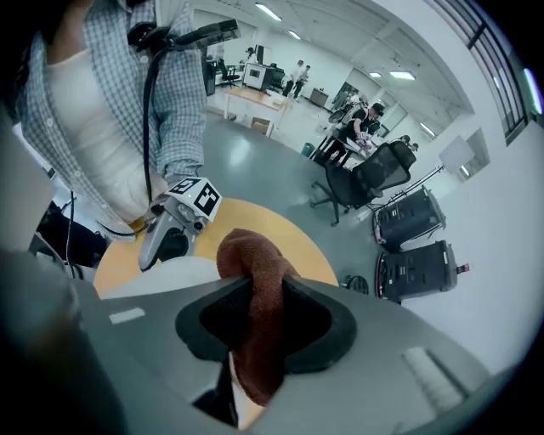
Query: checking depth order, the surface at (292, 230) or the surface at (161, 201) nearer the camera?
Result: the surface at (161, 201)
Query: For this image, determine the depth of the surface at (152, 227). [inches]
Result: approx. 6.6 inches
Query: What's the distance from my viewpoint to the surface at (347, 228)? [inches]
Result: approx. 59.6 inches
